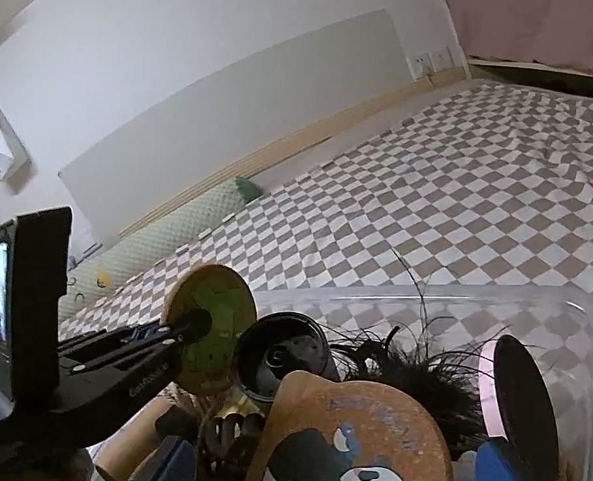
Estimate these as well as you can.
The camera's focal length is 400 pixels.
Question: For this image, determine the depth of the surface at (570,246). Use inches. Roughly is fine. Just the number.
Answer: 19

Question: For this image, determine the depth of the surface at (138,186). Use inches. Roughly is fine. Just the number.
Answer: 48

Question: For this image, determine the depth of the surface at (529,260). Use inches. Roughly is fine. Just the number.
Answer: 20

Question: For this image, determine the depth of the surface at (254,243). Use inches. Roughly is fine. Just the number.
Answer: 38

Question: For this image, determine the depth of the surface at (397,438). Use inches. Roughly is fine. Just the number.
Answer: 5

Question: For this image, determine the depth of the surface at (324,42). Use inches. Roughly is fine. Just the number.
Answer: 47

